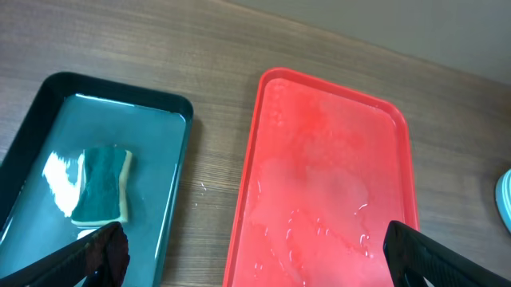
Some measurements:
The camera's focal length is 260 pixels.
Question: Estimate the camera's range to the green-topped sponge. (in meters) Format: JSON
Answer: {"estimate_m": 0.290}

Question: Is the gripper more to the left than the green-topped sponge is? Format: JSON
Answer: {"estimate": false}

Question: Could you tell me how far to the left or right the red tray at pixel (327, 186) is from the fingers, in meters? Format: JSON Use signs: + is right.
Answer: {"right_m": 0.114}

